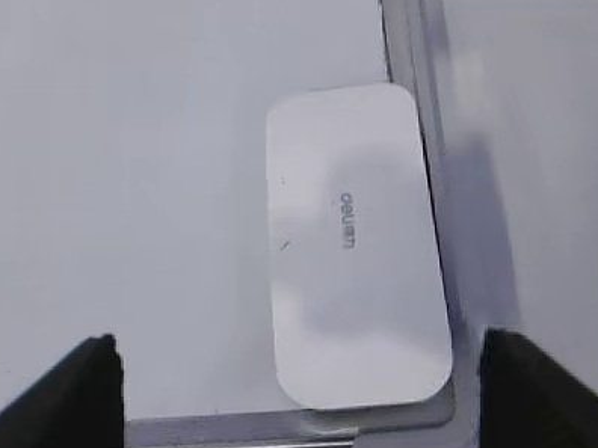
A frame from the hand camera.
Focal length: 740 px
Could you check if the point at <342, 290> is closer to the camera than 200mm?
no

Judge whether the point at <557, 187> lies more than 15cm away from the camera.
yes

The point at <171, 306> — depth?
Around 30.2cm.

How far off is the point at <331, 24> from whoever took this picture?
Its depth is about 35.0cm.

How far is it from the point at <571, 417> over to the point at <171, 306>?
Somewhere around 22.9cm.

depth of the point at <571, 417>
The depth is 8.9cm.

